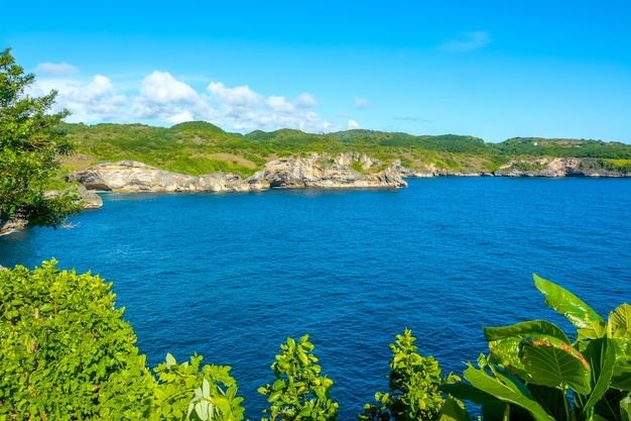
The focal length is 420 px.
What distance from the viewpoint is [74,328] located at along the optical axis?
1052cm

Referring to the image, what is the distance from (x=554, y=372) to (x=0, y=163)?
84.9 ft

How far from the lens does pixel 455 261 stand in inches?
2657

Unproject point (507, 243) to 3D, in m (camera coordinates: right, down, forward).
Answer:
(36.51, 6.33, 79.88)

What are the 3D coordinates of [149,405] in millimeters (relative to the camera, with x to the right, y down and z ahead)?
(-3118, 3658, 7898)

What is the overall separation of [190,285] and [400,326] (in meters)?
28.2

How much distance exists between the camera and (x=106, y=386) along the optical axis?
1006 cm

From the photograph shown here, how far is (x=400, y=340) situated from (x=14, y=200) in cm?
2245

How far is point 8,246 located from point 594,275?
3704 inches

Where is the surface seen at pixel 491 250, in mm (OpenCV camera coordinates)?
(31196, 7151, 74500)

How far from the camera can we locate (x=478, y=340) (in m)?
41.2

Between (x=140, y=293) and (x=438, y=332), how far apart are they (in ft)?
117

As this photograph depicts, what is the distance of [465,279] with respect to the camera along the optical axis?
193 feet

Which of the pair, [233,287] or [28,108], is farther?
[233,287]

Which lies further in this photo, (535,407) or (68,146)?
(68,146)

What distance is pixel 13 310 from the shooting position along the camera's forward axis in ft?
36.7

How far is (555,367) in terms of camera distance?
11.6ft

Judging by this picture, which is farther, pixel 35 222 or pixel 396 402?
pixel 35 222

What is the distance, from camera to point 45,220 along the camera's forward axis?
26.8m

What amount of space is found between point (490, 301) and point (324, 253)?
30469mm

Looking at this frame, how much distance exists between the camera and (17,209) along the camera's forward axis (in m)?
25.6

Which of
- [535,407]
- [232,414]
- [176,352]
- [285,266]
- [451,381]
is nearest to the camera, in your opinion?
[535,407]

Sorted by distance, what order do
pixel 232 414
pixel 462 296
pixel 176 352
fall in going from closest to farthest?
pixel 232 414, pixel 176 352, pixel 462 296
